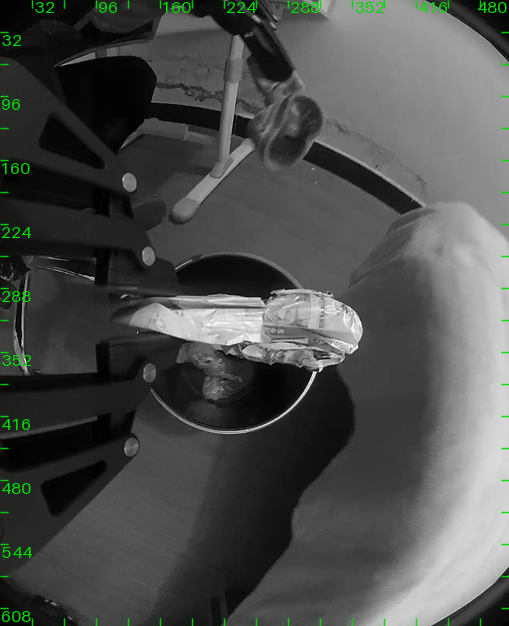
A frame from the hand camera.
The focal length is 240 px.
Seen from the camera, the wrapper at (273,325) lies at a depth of 10.5 cm.
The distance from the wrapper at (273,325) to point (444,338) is 15.3 cm.
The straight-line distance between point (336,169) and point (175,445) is 106.9 cm.
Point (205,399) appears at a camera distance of 42.7 cm.
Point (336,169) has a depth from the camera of 80.7 cm.
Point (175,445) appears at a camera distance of 44.5 cm.
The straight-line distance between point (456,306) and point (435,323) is 2.8 cm.
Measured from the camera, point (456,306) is 15.2 cm away.
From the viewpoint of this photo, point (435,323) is 16.0 cm away.
